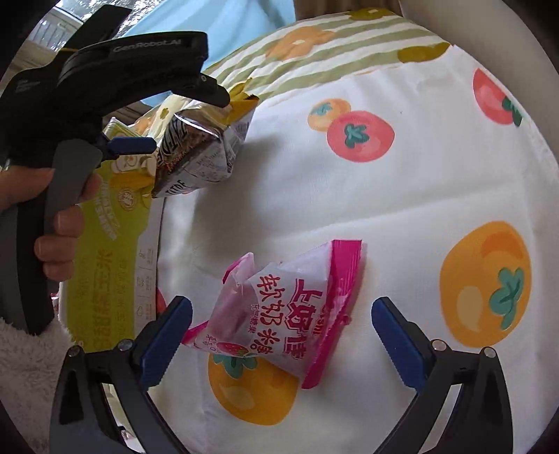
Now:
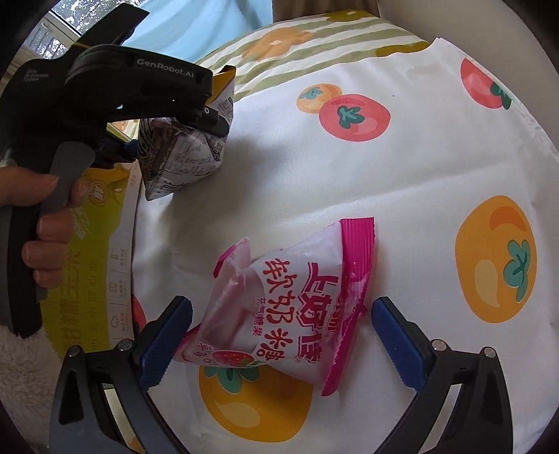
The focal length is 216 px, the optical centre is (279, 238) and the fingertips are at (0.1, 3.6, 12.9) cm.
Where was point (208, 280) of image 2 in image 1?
[221, 281]
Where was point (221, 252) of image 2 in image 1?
[230, 262]
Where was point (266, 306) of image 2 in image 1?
[259, 311]
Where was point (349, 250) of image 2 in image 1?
[336, 268]
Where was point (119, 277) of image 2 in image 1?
[146, 273]
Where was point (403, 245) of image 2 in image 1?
[388, 266]
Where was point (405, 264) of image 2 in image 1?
[388, 284]
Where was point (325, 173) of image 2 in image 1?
[326, 192]
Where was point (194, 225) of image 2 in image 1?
[212, 231]
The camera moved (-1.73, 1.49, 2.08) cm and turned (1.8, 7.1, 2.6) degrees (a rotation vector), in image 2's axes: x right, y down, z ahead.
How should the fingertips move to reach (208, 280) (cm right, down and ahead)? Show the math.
Same point in image 1: (221, 281)
Lens distortion: too large to triangulate
Depth by eye ≈ 15.4 cm
Right of the camera ≈ -5.4 cm
Down from the camera ≈ 3.2 cm
From the fingertips = (right, down, depth) - fingertips = (-5.4, 3.2, 15.4) - (0.1, 3.6, 12.9) = (-5.5, -0.4, 2.5) cm
If I closed now, would that point be between the fingertips? no
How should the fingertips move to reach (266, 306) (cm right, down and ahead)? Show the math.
Same point in image 1: (259, 311)
Lens distortion: small
With the camera's turn undone = (259, 311) rotated by (-1.8, -7.1, -2.6) degrees = (235, 322)
Parallax in x = 235 - 266 = -31 px
Pixels from centre = 235 - 279 = -44 px
Depth = (focal length × move right - pixels from centre × move ahead) / parallax = (216 × (-1.73) - (-44) × 2.08) / (-31) = (-373.68 - (-91.52)) / (-31) = -282.16 / (-31) = 9.1 cm
Right of the camera = (x - centre x) × depth / focal length = (266 - 279) × 9.1 / 216 = -0.5 cm
Down from the camera = (y - centre y) × depth / focal length = (306 - 238) × 9.1 / 216 = 2.9 cm
From the fingertips = (right, down, depth) - fingertips = (-0.5, 2.9, 9.1) - (0.1, 3.6, 12.9) = (-0.6, -0.7, -3.8) cm
If I closed now, would that point be between the fingertips? maybe
